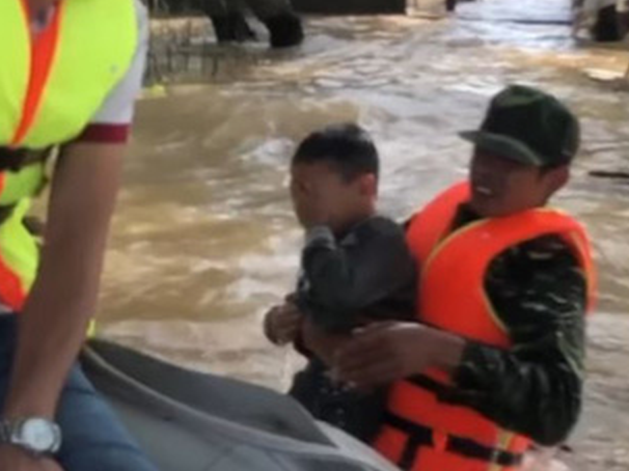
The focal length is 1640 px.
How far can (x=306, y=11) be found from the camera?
24.1 m

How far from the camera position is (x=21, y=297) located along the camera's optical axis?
6.44 feet

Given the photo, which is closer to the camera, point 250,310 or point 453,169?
point 250,310

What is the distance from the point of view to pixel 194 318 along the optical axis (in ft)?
19.0

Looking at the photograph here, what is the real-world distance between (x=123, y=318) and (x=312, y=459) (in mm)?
3914

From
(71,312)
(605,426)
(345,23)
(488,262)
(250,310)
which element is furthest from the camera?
(345,23)

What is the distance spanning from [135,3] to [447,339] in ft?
4.24

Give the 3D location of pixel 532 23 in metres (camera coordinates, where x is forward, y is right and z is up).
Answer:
(25.18, 3.36, 3.26)

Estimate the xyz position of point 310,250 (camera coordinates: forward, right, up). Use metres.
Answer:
(3.19, -0.01, -0.03)

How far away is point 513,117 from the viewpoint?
10.7ft

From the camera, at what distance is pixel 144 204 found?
7911 mm

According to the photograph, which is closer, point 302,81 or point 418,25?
point 302,81

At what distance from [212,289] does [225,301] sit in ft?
0.62

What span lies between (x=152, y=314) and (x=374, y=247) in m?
2.65

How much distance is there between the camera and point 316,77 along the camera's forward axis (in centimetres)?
1416

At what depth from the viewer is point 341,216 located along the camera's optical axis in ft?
10.8

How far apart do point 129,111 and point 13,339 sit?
1.01ft

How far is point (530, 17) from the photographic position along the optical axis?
27.4 m

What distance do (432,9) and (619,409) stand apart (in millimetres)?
22484

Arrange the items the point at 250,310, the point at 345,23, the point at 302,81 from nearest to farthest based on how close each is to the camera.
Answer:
the point at 250,310, the point at 302,81, the point at 345,23

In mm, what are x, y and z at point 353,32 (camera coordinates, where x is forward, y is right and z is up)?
(20166, 486, 2507)

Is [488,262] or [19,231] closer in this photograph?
[19,231]

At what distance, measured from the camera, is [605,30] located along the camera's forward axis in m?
21.0
